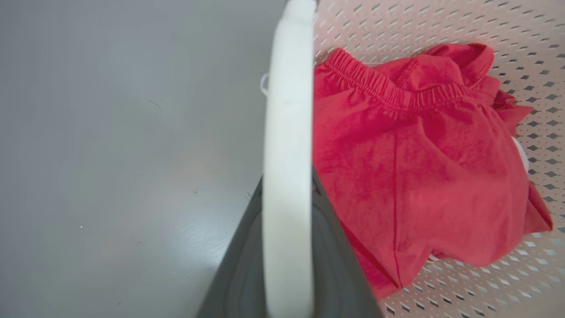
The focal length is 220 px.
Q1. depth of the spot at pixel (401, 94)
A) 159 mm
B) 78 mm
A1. A)

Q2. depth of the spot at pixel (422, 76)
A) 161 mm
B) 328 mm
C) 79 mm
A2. A)

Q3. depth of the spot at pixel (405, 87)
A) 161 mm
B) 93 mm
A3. A)

